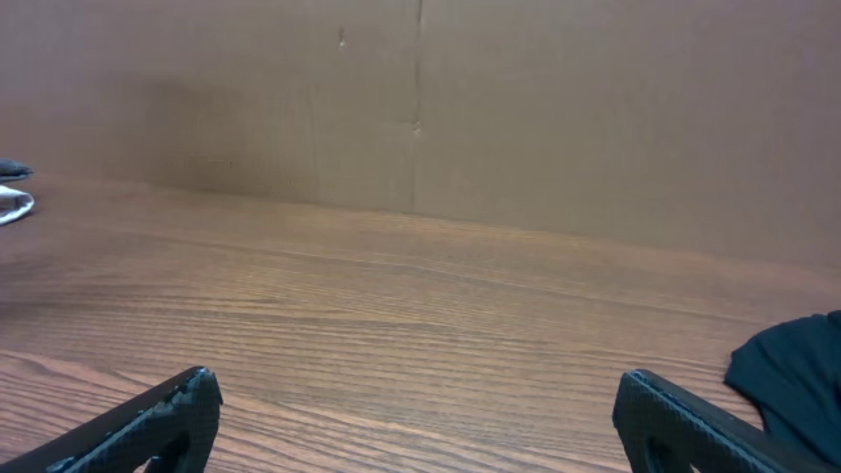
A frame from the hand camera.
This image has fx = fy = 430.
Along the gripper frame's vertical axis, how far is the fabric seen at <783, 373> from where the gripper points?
down: 7 in
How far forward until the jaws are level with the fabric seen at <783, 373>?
~8 in
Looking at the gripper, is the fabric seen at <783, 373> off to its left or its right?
right
